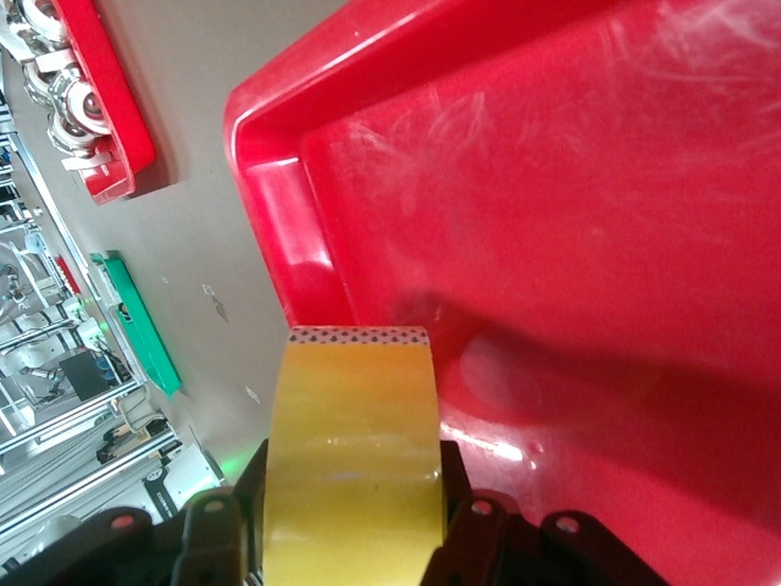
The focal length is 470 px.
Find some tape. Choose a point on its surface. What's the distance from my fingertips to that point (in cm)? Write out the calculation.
Where the fingertips would meet: at (362, 466), depth ≈ 16.4 cm
Tape: at (354, 452), depth ≈ 13.2 cm
Forward = object depth − fingertip depth = 13.2 − 16.4 = -3.2 cm
Right of the fingertips ≈ 0.0 cm
Down from the fingertips ≈ -1.6 cm
Total distance = √(forward² + right² + down²) = √((-3.2)² + 0.0² + (-1.6)²) = 3.6 cm
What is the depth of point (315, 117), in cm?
19.7
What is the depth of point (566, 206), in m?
0.14
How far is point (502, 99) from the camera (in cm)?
13.8
